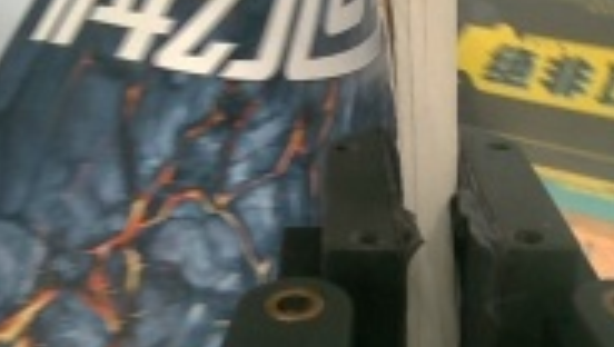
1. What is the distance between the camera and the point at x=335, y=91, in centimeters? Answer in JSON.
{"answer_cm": 17.4}
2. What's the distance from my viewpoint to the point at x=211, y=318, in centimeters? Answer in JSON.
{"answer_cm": 16.1}
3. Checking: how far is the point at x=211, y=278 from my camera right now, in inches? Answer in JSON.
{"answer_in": 6.5}
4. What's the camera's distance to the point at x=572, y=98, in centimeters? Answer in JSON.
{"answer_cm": 14.8}
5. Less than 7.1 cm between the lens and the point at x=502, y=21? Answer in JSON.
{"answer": false}
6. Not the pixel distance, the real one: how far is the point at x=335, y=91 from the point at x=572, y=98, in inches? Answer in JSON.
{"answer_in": 2.2}
